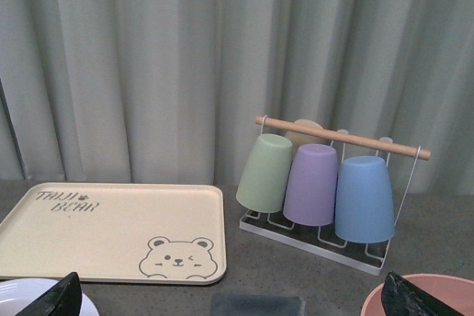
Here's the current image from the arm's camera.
Should the operator aim the camera further right or left to push the pink bowl near x=464, y=295 out of the frame sooner?
[1] left
[2] right
[1] left
To move the pink bowl near x=464, y=295 closer to the middle of the picture, which way would it have to go, right or left?
[1] left
[2] right
[1] left
